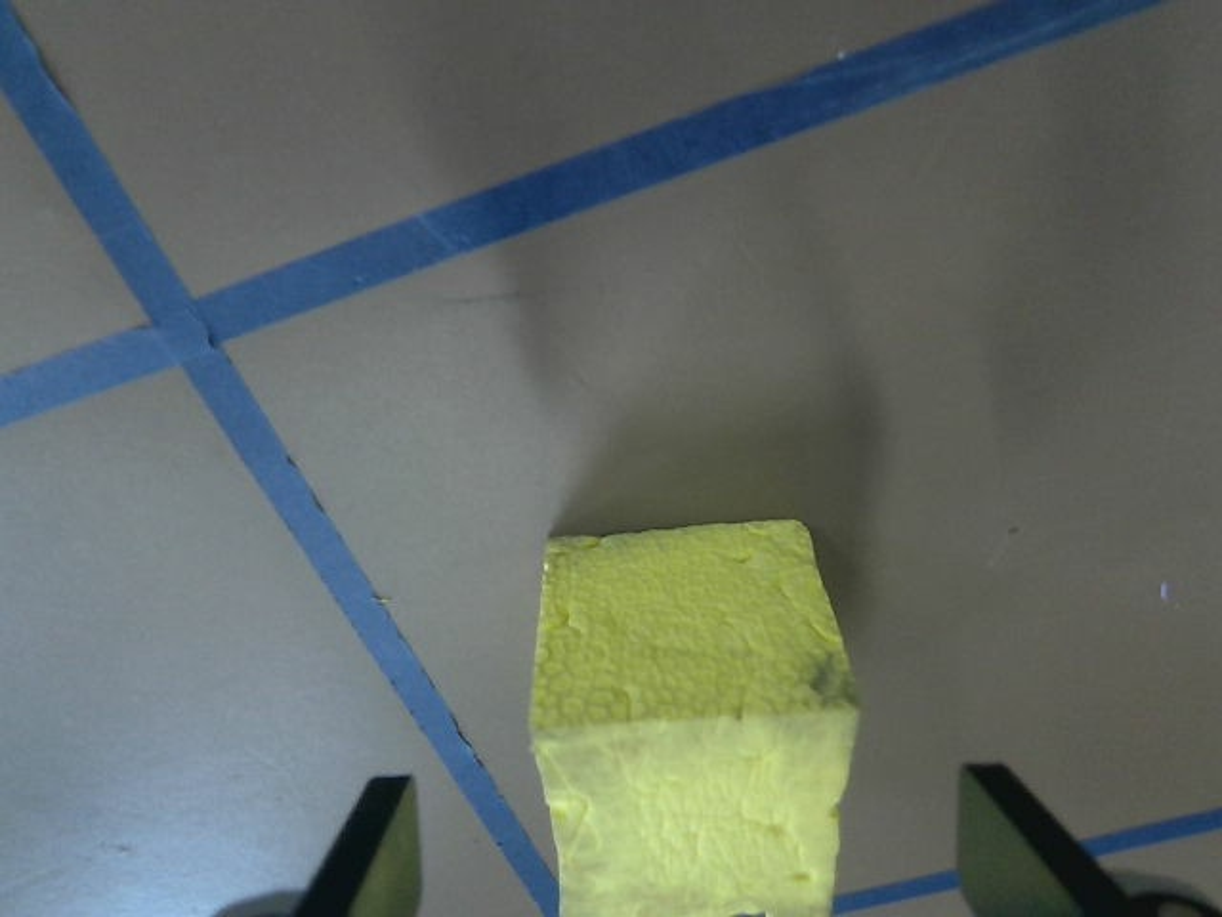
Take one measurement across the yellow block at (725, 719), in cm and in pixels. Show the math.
Real span ≈ 5.6 cm
Edges: (531, 719), (856, 719)
Span in the image = 856 − 531 = 325 px
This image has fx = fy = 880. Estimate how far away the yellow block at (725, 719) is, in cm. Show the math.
Depth = focal length × real span ÷ span in the image = 880 × 5.6 ÷ 325 = 15.2 cm
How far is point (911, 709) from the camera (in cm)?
23.3
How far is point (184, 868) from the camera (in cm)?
26.2
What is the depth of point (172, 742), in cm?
23.4
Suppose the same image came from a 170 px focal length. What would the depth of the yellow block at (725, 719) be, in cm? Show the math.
Depth = focal length × real span ÷ span in the image = 170 × 5.6 ÷ 325 = 2.9 cm
